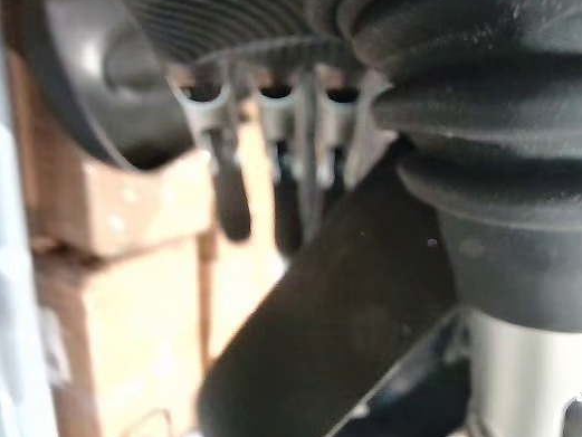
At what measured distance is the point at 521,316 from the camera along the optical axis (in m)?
0.066

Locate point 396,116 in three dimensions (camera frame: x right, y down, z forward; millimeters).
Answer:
(21, -20, 70)

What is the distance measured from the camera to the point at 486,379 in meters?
0.080

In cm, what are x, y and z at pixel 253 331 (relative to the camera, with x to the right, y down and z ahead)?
(-1.3, 3.8, 11.0)

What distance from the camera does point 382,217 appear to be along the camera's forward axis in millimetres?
94

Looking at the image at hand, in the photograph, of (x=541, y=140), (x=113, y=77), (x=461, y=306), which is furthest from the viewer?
(x=113, y=77)

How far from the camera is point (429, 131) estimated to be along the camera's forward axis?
0.064 m

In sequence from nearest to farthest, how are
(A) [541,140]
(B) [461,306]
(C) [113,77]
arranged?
(A) [541,140] → (B) [461,306] → (C) [113,77]

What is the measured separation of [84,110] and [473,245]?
261 mm

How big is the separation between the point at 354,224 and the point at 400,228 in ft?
0.041

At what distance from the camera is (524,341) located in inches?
2.71

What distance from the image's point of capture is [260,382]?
0.106 metres

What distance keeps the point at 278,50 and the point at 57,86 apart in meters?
0.215

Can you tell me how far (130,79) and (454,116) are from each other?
279 millimetres

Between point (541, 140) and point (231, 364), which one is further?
point (231, 364)

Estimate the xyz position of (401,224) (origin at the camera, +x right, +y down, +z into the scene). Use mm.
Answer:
(30, 2, 92)

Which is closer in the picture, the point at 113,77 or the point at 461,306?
the point at 461,306

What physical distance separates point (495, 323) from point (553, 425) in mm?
30

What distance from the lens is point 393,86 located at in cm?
7.3

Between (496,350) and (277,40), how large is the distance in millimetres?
92

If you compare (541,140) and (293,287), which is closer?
(541,140)

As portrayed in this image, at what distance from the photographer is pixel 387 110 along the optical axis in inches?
2.83

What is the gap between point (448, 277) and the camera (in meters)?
0.087
